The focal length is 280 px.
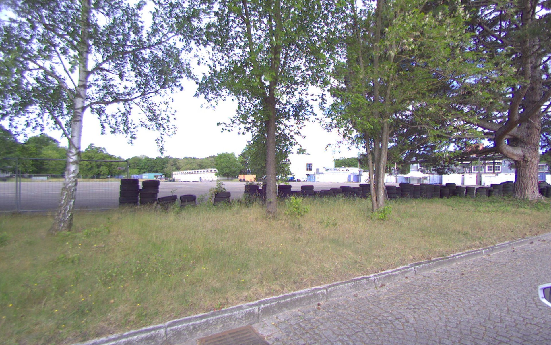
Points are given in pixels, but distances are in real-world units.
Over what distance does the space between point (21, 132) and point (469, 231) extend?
10808 millimetres

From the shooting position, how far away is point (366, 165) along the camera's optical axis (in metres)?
9.19

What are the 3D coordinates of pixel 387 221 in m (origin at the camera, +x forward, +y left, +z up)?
(7.51, -2.92, -1.20)

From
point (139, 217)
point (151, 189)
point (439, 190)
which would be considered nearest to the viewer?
point (139, 217)

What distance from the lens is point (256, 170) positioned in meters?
12.3

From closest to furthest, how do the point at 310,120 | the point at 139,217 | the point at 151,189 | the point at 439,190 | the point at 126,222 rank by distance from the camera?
the point at 126,222
the point at 139,217
the point at 310,120
the point at 151,189
the point at 439,190

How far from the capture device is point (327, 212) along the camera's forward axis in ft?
29.1

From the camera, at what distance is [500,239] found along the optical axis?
6.76 meters

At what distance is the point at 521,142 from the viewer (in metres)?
14.8

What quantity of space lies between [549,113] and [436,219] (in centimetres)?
2018

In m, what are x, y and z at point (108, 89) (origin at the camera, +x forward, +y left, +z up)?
(7.31, 4.37, 2.11)

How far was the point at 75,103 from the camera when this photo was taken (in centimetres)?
608

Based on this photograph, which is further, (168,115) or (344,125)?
(168,115)

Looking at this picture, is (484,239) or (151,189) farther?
(151,189)

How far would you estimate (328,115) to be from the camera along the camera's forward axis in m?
7.00

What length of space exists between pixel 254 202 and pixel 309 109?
364cm

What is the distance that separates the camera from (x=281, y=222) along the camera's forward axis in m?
7.21

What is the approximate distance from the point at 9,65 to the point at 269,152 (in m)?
5.31

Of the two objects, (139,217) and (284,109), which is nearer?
(139,217)

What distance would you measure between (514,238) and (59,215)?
1040 centimetres

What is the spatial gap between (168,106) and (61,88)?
2.68 metres

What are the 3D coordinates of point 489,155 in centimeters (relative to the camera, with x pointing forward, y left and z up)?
(1733, -1299, 113)

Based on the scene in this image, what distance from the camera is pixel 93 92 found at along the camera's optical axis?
25.7 feet
